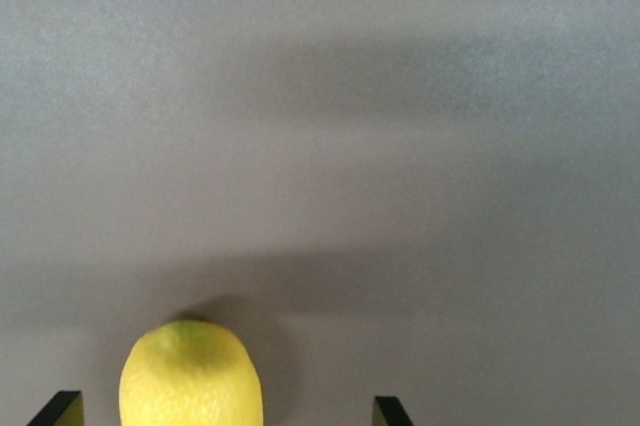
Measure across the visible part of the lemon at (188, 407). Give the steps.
Real size ≈ 6.0 cm
Endpoints: (119, 407), (262, 407)
Apparent size = 262 − 119 = 143 px
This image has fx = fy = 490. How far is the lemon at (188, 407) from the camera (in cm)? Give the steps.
Depth = focal length × real size ÷ apparent size = 490 × 6.0 ÷ 143 = 20.6 cm
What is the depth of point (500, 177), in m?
0.222
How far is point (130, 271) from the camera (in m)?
0.235
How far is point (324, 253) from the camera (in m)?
0.233
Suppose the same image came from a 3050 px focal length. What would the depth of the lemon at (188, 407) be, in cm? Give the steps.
Depth = focal length × real size ÷ apparent size = 3050 × 6.0 ÷ 143 = 128.0 cm
